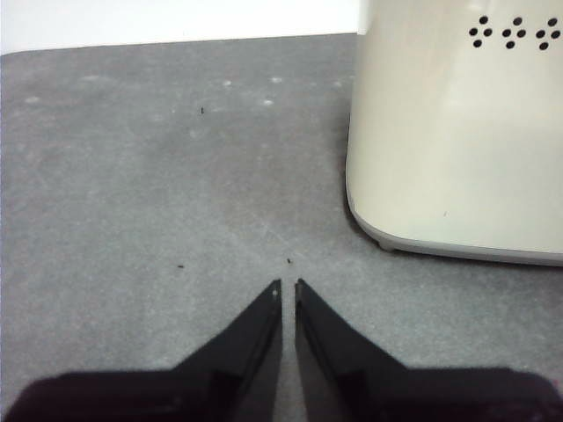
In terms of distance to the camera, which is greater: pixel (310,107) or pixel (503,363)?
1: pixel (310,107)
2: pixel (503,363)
1: pixel (310,107)
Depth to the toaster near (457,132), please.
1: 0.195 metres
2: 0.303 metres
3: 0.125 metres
1: 0.195 metres
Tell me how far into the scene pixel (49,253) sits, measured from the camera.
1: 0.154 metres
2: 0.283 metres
2: 0.283 metres
